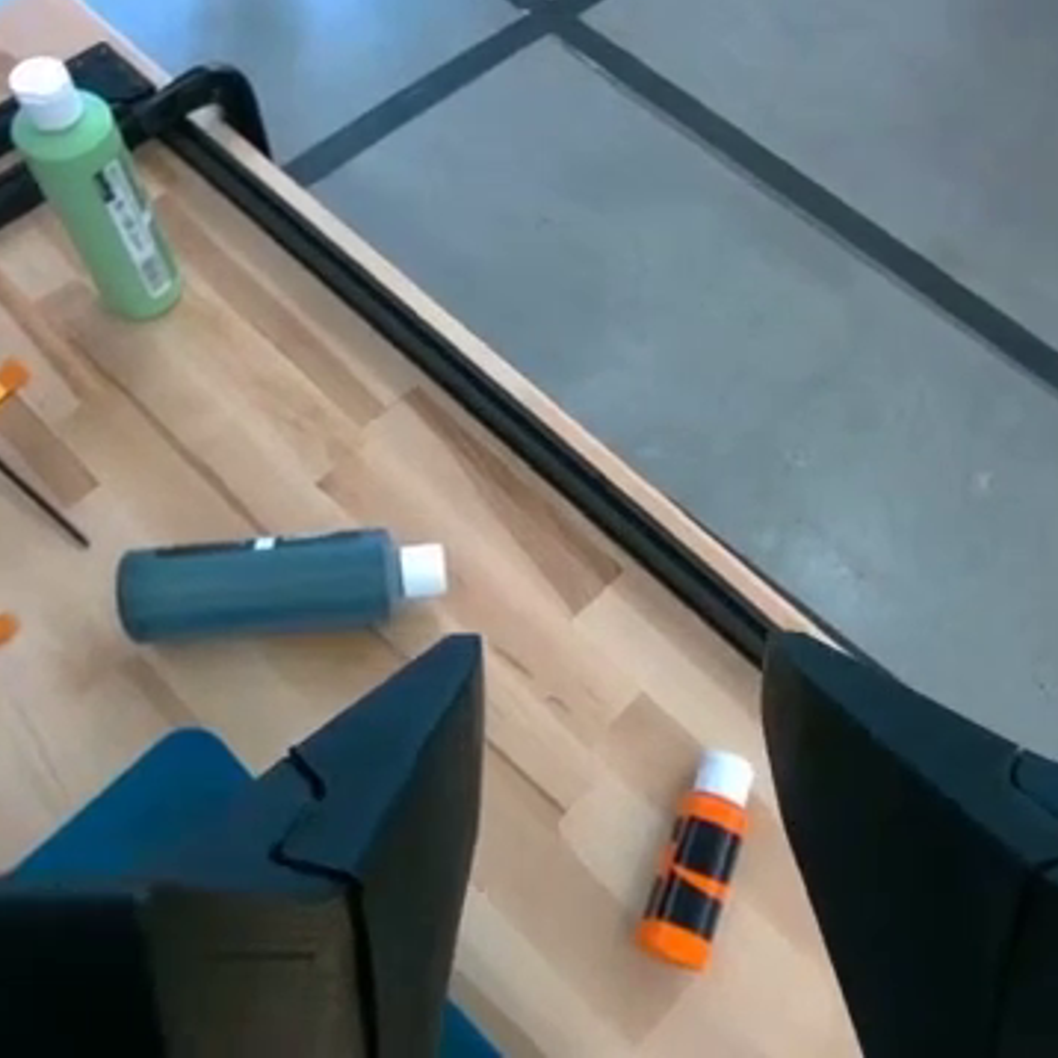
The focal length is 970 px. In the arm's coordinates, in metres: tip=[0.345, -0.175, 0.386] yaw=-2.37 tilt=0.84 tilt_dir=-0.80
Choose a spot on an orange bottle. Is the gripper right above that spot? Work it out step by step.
Orange bottle: pixel (698, 861)
Going straight down, the gripper lands at: (573, 938)
Error right in the picture ≈ 0.058 m
Error up in the picture ≈ 0.030 m
Picture right, in the arm's axes = (cos(yaw), sin(yaw)) = (cos(-2.37), sin(-2.37)) = (-0.717, -0.697)
Picture up, in the arm's axes = (-sin(yaw), cos(yaw)) = (0.697, -0.717)
Move = error right * picture right + error up * picture up = 0.058 * (-0.717, -0.697) + 0.030 * (0.697, -0.717) = (-0.021, -0.062) m
Target = tip + move = (0.345, -0.175) + (-0.021, -0.062) = (0.324, -0.237) m
Distance to move = sqrt((-0.021)^2 + (-0.062)^2) = 0.065 m
Lined up (within 0.02 m)? 0.065 >= 0.02, so no
